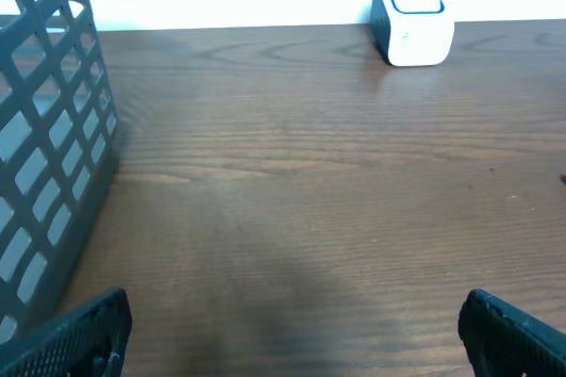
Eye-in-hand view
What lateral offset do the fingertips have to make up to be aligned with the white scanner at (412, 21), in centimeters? Right 14.8 cm.
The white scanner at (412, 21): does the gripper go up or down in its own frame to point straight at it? Up.
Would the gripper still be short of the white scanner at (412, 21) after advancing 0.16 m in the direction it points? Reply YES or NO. YES.
